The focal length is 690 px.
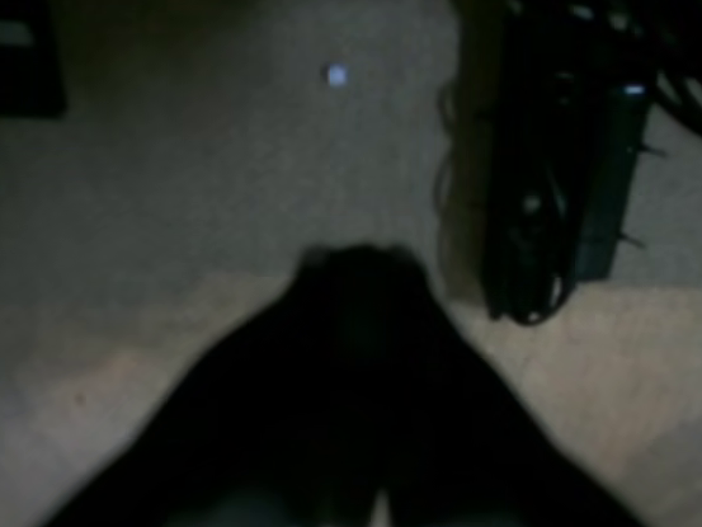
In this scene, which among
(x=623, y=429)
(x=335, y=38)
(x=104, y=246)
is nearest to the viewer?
(x=335, y=38)

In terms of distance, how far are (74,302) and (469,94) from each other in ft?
1.645

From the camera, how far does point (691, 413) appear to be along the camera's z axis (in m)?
0.884

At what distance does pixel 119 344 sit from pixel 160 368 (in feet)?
0.189

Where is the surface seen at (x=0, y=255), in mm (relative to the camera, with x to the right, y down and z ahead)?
(-396, -8, 778)

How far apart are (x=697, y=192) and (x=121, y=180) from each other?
597 mm

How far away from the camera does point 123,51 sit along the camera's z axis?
65.6 centimetres

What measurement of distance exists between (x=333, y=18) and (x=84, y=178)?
0.304 meters

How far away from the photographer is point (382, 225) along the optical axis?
0.742 m

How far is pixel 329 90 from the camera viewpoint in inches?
26.30

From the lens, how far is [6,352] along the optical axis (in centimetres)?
85.1

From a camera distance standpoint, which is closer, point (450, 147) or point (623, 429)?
point (450, 147)

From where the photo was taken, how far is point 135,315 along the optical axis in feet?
2.666

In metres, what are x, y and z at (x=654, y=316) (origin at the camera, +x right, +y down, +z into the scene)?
(0.355, 0.064, 0.809)

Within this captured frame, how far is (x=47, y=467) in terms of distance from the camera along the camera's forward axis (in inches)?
37.90

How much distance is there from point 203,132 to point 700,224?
52.8 cm

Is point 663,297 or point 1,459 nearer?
point 663,297

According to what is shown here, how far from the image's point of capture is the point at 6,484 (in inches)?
38.95

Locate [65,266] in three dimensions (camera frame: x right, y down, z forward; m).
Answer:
(-0.324, 0.004, 0.780)

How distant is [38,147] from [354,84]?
1.073 ft

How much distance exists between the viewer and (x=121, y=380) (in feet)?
2.841

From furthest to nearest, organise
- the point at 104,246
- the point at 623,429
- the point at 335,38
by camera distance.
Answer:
the point at 623,429 > the point at 104,246 > the point at 335,38
